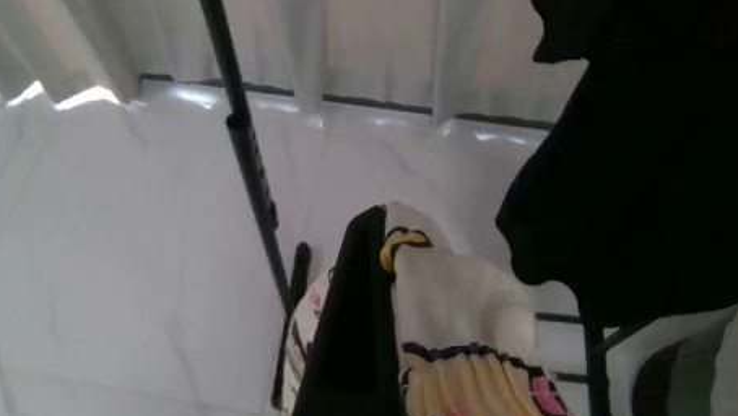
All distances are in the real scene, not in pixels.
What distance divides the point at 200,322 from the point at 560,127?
0.929 meters

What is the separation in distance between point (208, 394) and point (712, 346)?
1.033 metres

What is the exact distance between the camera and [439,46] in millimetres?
1362

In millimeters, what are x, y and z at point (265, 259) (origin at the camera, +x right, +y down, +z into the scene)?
(-269, 136, 1352)

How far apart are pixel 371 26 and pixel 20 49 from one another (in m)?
0.989

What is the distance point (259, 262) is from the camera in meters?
1.345

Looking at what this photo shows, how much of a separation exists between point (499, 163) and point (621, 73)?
35.83 inches

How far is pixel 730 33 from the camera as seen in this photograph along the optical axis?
1.704ft

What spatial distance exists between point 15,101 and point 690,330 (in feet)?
6.472

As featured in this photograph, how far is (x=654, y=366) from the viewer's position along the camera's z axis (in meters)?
1.152

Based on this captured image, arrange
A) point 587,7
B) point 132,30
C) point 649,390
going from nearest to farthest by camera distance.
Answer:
point 587,7, point 649,390, point 132,30

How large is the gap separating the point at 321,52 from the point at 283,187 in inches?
15.03

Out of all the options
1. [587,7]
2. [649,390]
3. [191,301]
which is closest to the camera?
[587,7]

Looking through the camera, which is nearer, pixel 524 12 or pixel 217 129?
pixel 524 12

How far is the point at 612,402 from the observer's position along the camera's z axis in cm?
122.0

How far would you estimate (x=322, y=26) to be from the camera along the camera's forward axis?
140.7cm

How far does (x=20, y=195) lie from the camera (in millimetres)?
1403

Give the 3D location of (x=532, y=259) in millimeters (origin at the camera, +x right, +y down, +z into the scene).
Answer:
(288, 92, 938)

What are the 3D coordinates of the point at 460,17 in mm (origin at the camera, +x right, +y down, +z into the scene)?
(221, -460, 1310)

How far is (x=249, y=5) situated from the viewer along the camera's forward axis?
137.8cm

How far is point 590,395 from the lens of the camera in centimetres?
120.9

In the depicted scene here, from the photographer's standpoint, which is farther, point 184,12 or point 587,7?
point 184,12

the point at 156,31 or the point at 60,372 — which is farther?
the point at 156,31
